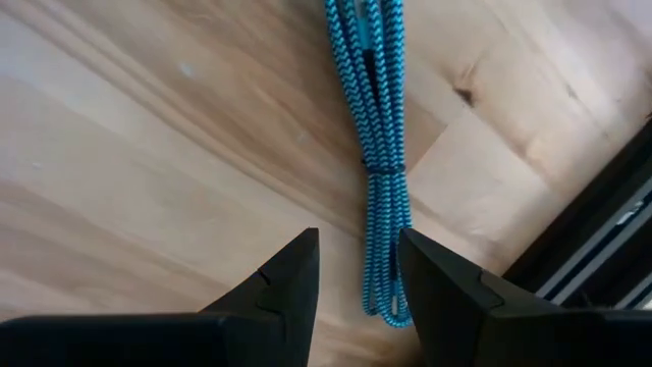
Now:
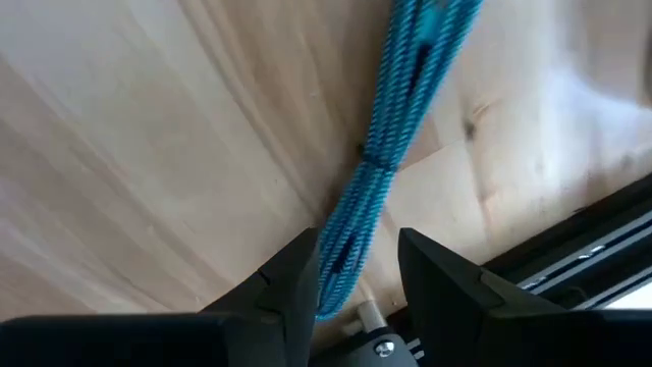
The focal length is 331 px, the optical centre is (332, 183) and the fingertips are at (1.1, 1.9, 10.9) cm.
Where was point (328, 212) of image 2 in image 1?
[365, 229]
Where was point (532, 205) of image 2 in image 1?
[586, 132]
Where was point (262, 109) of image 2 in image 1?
[265, 168]
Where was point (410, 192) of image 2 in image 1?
[436, 177]
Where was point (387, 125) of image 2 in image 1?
[373, 135]
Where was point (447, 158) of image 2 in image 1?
[458, 130]
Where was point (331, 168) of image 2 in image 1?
[350, 190]
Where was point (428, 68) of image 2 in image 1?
[381, 71]
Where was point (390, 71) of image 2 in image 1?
[352, 88]
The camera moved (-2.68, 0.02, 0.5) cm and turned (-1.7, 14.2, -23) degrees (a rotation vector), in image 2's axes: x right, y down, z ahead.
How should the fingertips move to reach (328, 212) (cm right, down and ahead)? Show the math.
Same point in image 1: (365, 229)
Lens distortion: small
Without the rotation = (365, 229) rotated by (1.7, -14.2, 23) degrees = (266, 213)
Parallax in x = 266 - 328 = -62 px
Pixels from centre = 266 - 332 = -66 px
Depth = (focal length · move right - pixels from centre · move ahead) / parallax = (331 · (-2.68) - (-66) · 0.5) / (-62) = (-887.08 - (-33)) / (-62) = -854.08 / (-62) = 13.8 cm
Right of the camera = (x - centre x) · depth / focal length = (328 - 332) · 13.8 / 331 = -0.2 cm
Down from the camera = (y - centre y) · depth / focal length = (212 - 183) · 13.8 / 331 = 1.2 cm
From the fingertips = (right, down, depth) - fingertips = (-0.2, 1.2, 13.8) - (1.1, 1.9, 10.9) = (-1.3, -0.7, 2.9) cm
Between the fingers? no
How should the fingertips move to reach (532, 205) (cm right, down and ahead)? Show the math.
Same point in image 1: (586, 132)
Lens distortion: small
Without the rotation = (586, 132) rotated by (1.7, -14.2, 23) degrees = (478, 204)
Parallax in x = 478 - 532 = -54 px
Pixels from centre = 478 - 332 = 146 px
Depth = (focal length · move right - pixels from centre · move ahead) / parallax = (331 · (-2.68) - 146 · 0.5) / (-54) = (-887.08 - 73) / (-54) = -960.08 / (-54) = 17.8 cm
Right of the camera = (x - centre x) · depth / focal length = (532 - 332) · 17.8 / 331 = 10.8 cm
Down from the camera = (y - centre y) · depth / focal length = (205 - 183) · 17.8 / 331 = 1.2 cm
From the fingertips = (right, down, depth) - fingertips = (10.8, 1.2, 17.8) - (1.1, 1.9, 10.9) = (9.7, -0.7, 6.9) cm
Between the fingers? no
